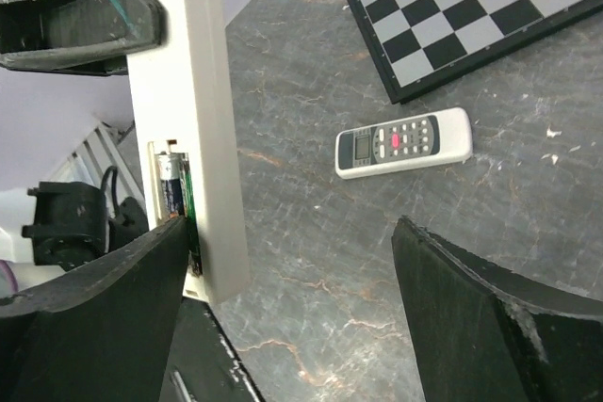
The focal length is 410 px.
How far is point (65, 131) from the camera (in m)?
0.69
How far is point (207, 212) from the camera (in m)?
0.14
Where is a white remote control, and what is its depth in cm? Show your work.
Pixel: (422, 140)
Opposite edges: (336, 154), (471, 132)
Size in the image = sqrt((471 - 336)^2 + (154 - 132)^2) = 137 px
Physical size: about 13.2 cm
Depth = focal length * physical size / size in the image = 410 * 13.2 / 137 = 39.5 cm
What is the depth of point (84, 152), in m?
0.70
